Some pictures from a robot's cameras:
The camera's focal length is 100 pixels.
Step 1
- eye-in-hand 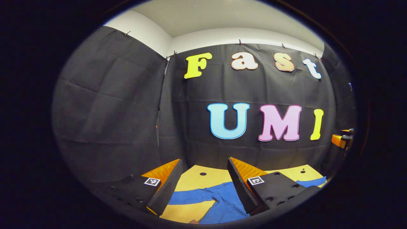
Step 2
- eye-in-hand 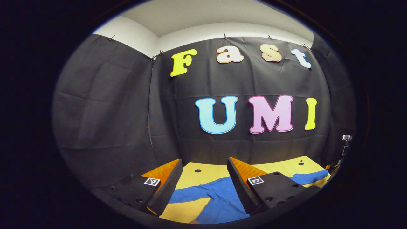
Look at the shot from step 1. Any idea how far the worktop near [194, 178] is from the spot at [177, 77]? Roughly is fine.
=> roughly 103 centimeters
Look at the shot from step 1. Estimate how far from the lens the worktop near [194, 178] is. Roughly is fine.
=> roughly 60 centimeters
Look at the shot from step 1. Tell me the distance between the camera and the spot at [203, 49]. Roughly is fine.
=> roughly 86 centimeters
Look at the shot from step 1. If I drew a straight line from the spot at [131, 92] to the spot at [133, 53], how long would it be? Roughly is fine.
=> roughly 46 centimeters
